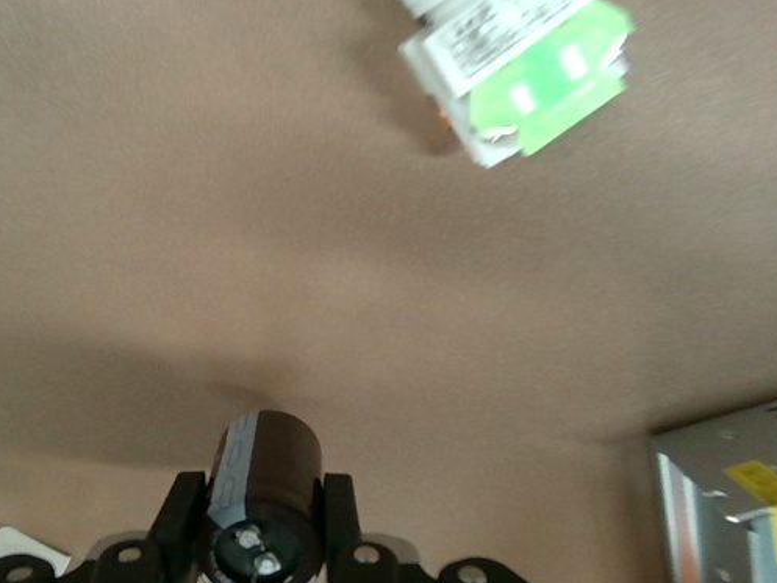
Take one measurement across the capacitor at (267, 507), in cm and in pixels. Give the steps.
Physical size ≈ 2.6 cm
Edge pixels: (208, 507), (319, 507)
Size in pixels = 319 − 208 = 111 px
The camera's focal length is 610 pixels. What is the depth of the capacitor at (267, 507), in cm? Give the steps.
Depth = focal length × physical size ÷ size in pixels = 610 × 2.6 ÷ 111 = 14.3 cm
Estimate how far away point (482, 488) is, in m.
0.199
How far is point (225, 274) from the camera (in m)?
0.170
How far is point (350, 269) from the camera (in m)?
0.171
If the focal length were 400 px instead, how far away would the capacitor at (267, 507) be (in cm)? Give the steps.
Depth = focal length × physical size ÷ size in pixels = 400 × 2.6 ÷ 111 = 9.4 cm
